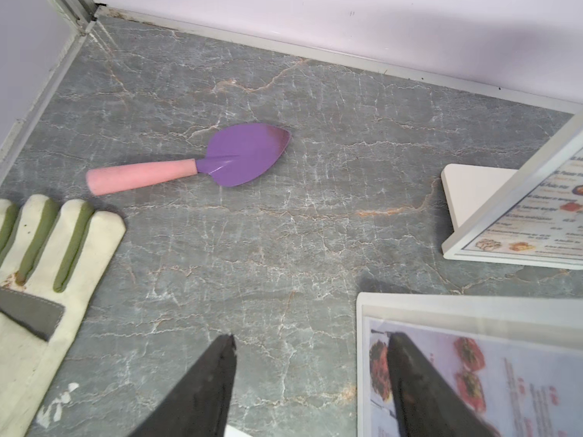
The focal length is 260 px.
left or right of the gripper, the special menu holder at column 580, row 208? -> right
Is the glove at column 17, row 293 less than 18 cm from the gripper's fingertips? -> no
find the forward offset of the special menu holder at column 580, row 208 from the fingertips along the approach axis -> about 4.8 in
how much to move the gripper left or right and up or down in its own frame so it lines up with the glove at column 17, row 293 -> left 11.2 in, down 4.0 in
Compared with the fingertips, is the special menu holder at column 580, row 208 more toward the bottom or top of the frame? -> top
